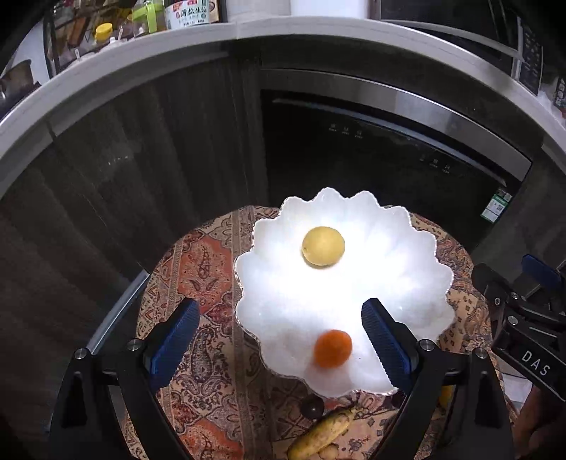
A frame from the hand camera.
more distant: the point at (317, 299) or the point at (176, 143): point at (176, 143)
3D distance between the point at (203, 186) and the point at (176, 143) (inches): 5
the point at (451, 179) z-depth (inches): 13
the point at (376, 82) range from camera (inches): 11
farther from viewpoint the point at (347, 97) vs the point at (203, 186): point at (203, 186)
